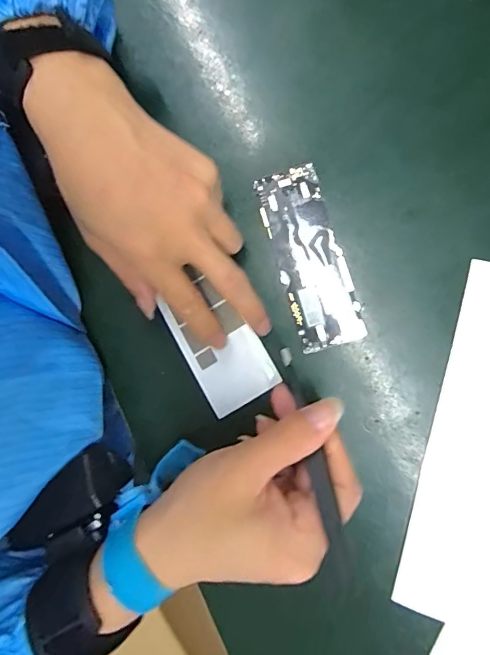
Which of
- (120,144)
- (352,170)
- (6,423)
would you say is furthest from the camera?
(352,170)

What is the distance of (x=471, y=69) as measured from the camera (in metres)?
0.256

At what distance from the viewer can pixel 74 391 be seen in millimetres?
273

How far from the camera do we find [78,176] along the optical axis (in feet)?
0.748

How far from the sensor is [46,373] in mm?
259

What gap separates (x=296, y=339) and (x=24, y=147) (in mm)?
203

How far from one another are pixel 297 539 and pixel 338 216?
0.188 m

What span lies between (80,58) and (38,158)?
0.073m

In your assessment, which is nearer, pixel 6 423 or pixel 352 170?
pixel 6 423

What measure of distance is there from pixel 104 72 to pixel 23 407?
179 mm

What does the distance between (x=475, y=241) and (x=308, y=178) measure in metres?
0.120

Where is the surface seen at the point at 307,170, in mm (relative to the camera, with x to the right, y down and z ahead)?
(46, -113, 281)

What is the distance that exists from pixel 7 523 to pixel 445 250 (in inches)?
11.08

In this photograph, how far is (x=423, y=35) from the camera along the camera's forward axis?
26.7cm

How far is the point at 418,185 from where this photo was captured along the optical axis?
26.8 cm

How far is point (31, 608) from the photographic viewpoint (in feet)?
0.839

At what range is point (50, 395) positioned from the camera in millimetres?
262

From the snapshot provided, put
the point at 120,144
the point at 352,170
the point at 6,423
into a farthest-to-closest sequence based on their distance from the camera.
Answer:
1. the point at 352,170
2. the point at 6,423
3. the point at 120,144

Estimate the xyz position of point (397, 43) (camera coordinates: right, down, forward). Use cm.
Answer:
(11.3, -21.2, 27.3)

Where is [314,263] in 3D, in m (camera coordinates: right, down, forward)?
(0.050, -0.048, 0.284)

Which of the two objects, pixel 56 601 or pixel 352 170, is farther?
pixel 352 170

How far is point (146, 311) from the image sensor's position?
28.1cm

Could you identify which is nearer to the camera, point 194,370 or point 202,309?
point 202,309
